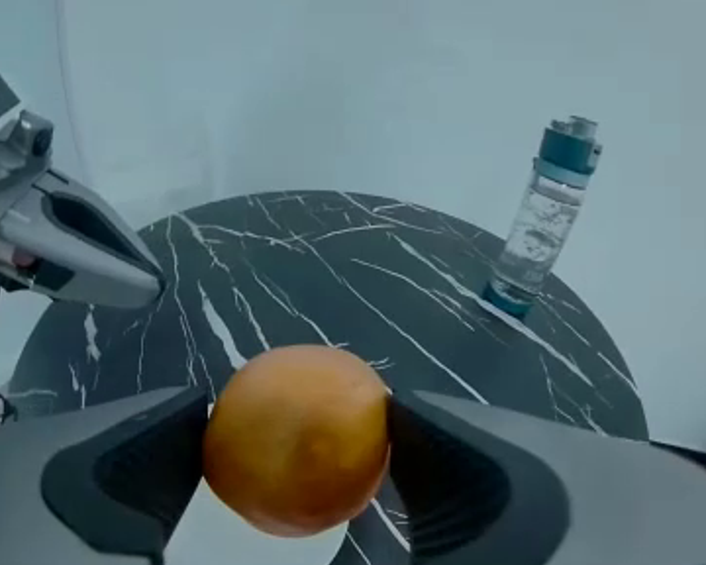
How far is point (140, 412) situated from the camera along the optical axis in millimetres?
58

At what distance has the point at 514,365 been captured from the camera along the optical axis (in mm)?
338

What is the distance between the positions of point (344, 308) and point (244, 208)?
1.087 feet

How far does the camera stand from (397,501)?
0.211 metres

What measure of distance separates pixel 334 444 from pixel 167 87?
1114 mm

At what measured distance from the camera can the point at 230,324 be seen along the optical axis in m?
0.322

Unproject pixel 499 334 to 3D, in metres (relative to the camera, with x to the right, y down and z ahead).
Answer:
(0.190, 0.069, 0.377)

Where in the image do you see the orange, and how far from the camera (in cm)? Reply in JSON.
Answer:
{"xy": [299, 440], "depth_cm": 7.2}

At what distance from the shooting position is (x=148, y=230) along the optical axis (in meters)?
0.447

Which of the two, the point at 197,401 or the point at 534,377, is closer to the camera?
the point at 197,401

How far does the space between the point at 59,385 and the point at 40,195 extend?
0.689 ft

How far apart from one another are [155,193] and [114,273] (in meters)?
0.949

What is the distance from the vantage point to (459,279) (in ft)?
1.520

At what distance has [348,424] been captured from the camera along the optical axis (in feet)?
0.260

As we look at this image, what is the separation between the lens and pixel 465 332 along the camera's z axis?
1.222 feet

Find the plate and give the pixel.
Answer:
[236,558]

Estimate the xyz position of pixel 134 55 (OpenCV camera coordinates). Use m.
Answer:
(-0.681, -0.722, 0.623)

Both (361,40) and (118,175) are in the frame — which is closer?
(361,40)

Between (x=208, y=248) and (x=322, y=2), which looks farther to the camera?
(x=322, y=2)
